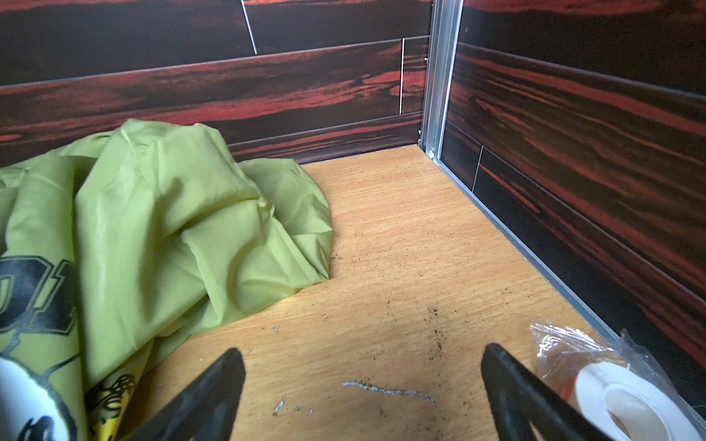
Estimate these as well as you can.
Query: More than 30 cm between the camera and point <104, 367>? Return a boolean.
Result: false
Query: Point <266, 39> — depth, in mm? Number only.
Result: 344
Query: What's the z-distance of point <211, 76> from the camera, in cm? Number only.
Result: 35.2
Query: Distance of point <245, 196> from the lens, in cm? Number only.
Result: 20.5
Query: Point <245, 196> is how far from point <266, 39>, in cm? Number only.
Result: 25.9
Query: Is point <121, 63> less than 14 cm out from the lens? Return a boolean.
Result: false
